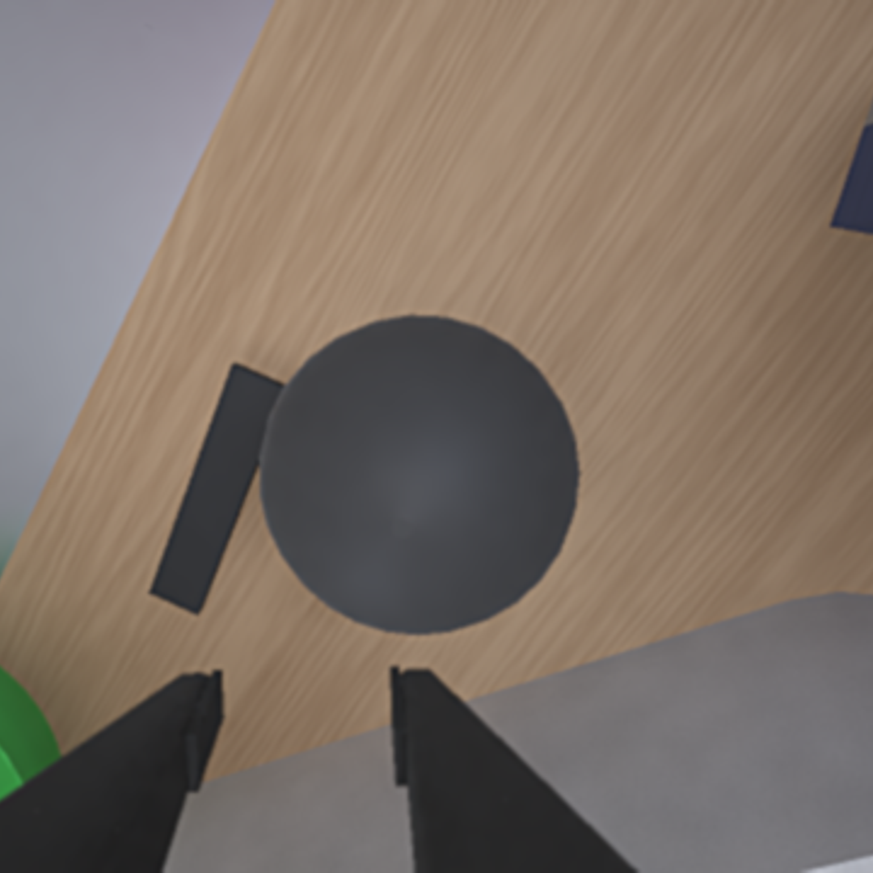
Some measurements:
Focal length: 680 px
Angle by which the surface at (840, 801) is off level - 90°
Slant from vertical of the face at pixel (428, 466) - 68°
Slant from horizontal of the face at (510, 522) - 35°
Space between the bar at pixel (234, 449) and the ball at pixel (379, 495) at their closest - 1.7 cm
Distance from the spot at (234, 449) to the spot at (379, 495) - 8.8 cm
